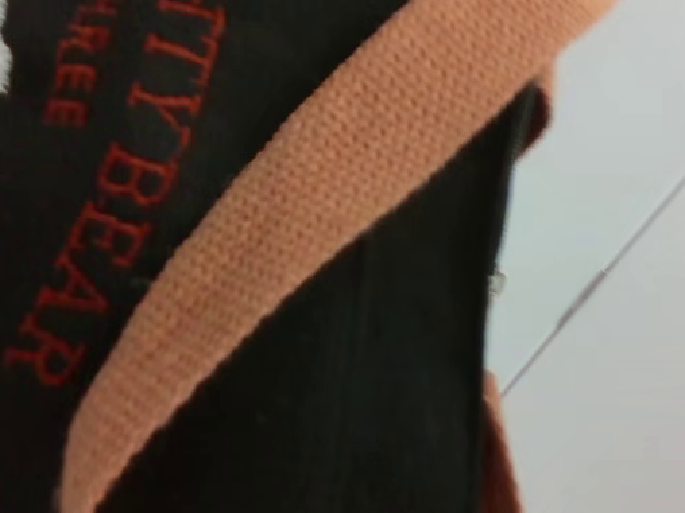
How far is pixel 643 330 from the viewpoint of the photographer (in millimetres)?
499

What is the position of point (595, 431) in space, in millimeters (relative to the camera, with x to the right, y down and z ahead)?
(152, 105, 490)

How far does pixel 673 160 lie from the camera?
533 millimetres

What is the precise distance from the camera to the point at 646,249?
1.703 feet

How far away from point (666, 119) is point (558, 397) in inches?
8.03

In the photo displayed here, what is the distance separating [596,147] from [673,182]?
63 mm

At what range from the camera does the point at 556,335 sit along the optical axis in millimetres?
530

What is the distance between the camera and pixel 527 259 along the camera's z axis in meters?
0.564

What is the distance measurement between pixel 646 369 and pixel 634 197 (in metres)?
0.119

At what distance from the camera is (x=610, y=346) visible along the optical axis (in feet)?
1.661

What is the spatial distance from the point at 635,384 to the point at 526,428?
73 mm

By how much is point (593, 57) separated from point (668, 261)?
0.180 meters

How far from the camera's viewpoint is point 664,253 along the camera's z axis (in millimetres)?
511

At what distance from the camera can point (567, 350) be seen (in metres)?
0.522

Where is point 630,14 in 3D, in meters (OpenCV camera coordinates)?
(0.213, -0.180, 0.600)

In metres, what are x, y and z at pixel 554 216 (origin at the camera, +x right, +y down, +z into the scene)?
(0.148, -0.028, 0.566)

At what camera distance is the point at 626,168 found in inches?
21.66
